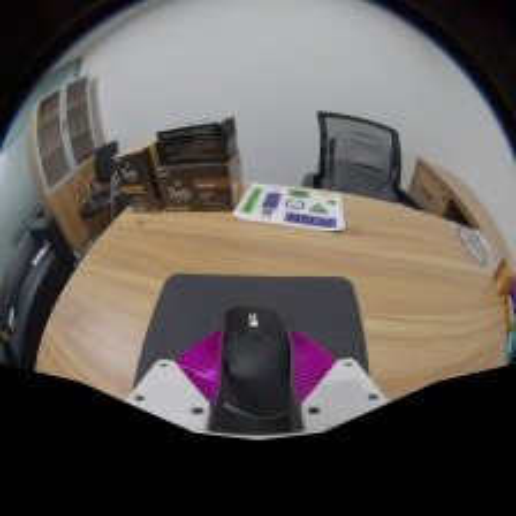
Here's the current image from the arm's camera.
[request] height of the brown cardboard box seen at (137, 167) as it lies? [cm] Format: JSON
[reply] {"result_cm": 14.9}
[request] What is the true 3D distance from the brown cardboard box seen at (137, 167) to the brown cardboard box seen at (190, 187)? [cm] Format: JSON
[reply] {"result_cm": 12.1}
